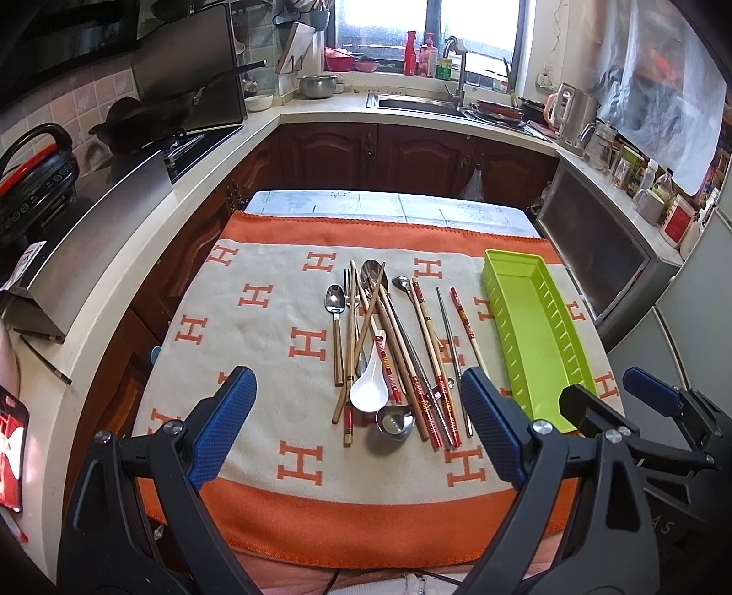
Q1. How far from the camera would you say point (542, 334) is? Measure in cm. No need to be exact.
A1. 34 centimeters

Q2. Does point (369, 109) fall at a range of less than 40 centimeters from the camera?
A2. no

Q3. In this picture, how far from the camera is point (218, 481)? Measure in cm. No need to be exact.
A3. 21 centimeters

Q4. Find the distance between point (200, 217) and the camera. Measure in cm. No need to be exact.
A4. 47 centimeters

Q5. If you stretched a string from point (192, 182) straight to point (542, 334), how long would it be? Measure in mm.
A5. 646 millimeters

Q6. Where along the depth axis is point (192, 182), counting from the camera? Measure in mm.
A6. 438 millimeters

